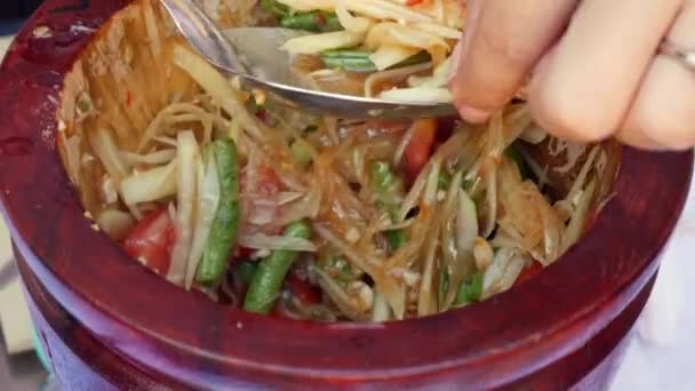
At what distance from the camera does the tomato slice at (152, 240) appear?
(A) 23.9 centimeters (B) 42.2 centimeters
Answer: (B)
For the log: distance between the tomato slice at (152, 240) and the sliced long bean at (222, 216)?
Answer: 2.0 centimeters.
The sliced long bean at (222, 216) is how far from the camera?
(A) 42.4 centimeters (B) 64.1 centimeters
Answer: (A)
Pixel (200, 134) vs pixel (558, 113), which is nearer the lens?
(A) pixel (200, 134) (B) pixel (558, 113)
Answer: (B)
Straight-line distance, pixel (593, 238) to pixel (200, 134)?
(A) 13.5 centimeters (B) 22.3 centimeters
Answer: (A)
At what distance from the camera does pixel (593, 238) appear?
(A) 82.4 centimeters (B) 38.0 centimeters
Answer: (B)
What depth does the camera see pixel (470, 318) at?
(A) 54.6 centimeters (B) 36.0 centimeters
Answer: (B)
